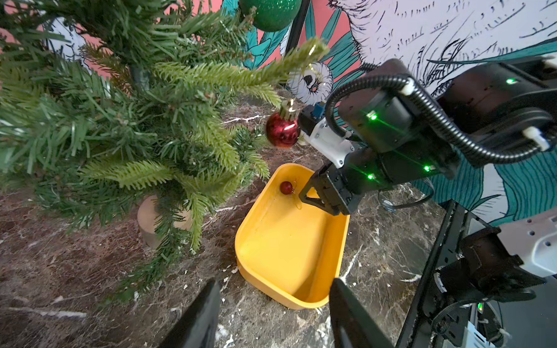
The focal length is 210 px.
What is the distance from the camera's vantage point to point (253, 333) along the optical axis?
293 mm

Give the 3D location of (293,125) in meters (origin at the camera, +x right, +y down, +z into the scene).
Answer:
(0.011, -0.033, 0.151)

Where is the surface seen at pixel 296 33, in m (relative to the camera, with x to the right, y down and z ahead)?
(0.066, -0.497, 0.779)

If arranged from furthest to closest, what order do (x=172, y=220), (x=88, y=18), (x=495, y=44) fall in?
(x=495, y=44), (x=172, y=220), (x=88, y=18)

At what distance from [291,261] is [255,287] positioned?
0.265 feet

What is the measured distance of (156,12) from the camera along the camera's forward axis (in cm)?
14.2

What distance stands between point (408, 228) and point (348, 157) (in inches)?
14.41

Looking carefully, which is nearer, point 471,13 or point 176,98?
point 176,98

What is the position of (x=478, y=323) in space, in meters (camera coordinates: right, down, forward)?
(0.375, 0.262, 0.400)

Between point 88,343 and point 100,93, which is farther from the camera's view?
point 88,343

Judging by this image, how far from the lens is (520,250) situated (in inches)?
11.85

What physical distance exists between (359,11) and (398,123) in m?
0.621

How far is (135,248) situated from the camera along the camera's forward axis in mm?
320

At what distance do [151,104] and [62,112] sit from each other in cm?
4.9

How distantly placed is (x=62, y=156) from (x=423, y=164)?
0.942 feet

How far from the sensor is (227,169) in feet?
0.435

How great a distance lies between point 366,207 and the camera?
51.9 centimetres

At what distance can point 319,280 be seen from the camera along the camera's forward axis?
342 millimetres

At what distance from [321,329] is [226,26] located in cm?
38.6

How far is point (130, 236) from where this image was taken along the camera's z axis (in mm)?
329

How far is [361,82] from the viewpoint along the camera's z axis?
0.608 feet

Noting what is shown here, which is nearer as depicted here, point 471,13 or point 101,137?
point 101,137

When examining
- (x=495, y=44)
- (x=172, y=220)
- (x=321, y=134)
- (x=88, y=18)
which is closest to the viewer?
(x=88, y=18)
